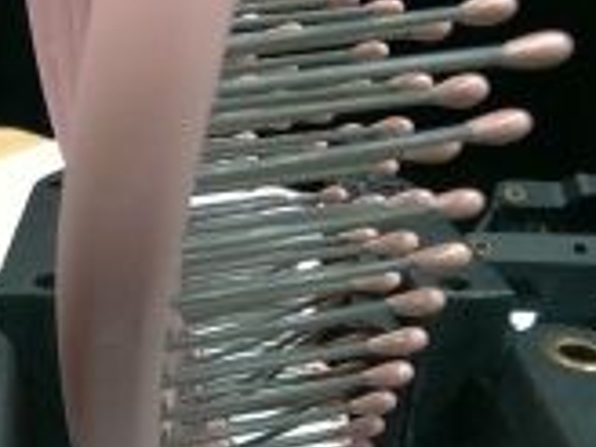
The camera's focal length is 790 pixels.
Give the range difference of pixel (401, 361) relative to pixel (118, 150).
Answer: 1.3 inches.
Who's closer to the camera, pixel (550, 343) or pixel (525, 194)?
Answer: Pixel (550, 343).
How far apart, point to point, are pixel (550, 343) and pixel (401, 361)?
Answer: 0.6 inches.
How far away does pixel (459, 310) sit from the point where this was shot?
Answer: 3.4 inches.
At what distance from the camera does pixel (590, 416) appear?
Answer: 2.8 inches.
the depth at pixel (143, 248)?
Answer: 2.3 inches.
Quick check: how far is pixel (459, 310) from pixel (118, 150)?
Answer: 1.7 inches.
